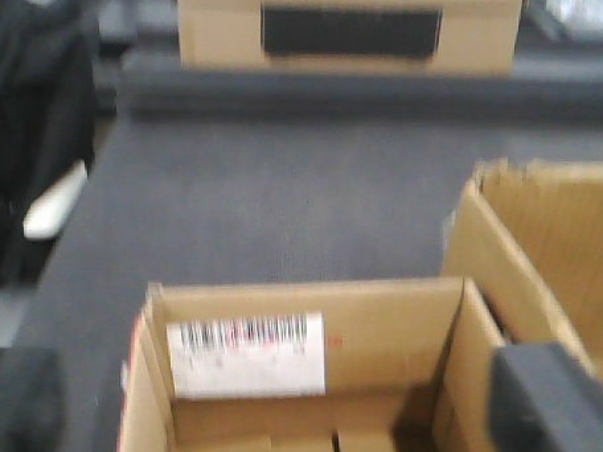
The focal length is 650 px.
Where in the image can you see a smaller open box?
[300,439]

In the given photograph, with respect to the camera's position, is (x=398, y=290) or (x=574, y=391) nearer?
(x=574, y=391)

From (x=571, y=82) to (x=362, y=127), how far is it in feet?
0.949

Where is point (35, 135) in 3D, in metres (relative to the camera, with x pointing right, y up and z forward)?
(-0.437, 0.149, 1.053)

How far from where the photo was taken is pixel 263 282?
2.109 feet

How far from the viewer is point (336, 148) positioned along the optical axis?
850 millimetres

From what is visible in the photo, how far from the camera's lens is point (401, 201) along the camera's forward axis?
0.755 metres

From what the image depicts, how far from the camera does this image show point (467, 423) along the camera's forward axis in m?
0.429

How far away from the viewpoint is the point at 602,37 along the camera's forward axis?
119.4 centimetres

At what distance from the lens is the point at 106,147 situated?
0.873 meters

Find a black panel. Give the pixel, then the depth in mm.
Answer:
(351, 33), 874 mm

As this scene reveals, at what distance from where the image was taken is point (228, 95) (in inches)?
34.96

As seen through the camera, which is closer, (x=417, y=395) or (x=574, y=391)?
(x=574, y=391)

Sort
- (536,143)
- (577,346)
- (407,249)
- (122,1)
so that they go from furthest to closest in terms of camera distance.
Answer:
(122,1)
(536,143)
(407,249)
(577,346)

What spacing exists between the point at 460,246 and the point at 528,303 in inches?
4.21

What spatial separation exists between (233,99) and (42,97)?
1.145 feet

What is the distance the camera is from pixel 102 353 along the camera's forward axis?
1.902 ft

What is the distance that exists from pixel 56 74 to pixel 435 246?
2.205ft

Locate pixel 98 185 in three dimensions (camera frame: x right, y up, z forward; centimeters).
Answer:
(-25.3, 5.0, 80.4)
